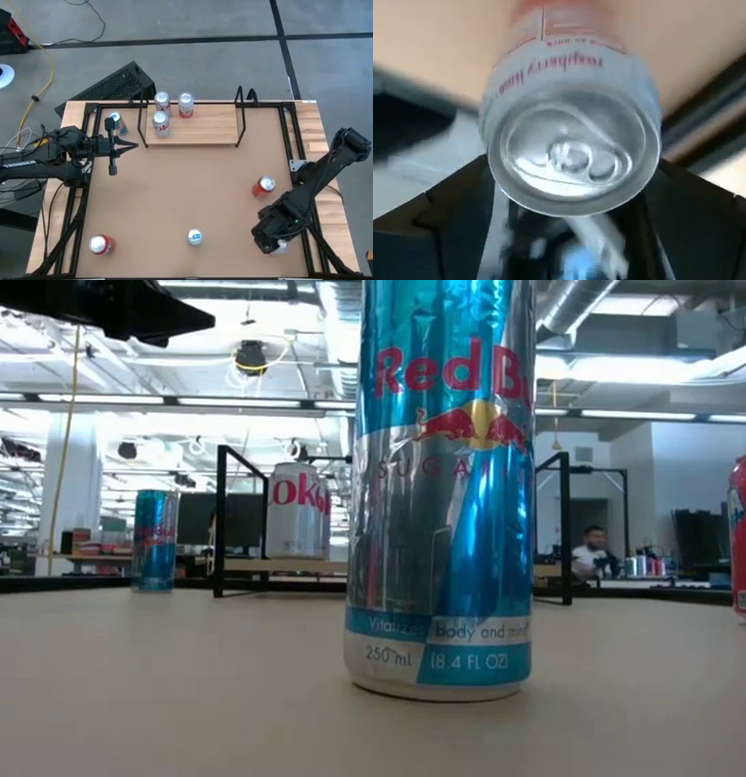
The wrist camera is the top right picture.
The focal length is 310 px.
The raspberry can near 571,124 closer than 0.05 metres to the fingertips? yep
